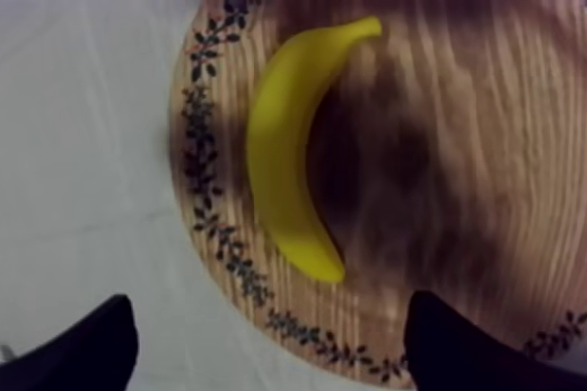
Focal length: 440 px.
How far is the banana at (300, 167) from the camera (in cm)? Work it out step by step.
Real size ≈ 12.9 cm
Edges: (286, 261), (322, 27)
Apparent size = sqrt((322 - 286)^2 + (261 - 27)^2) = 237 px
Depth = focal length * real size / apparent size = 440 * 12.9 / 237 = 23.9 cm
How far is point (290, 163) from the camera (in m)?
0.225
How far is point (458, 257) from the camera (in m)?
0.246
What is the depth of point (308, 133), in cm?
24.6
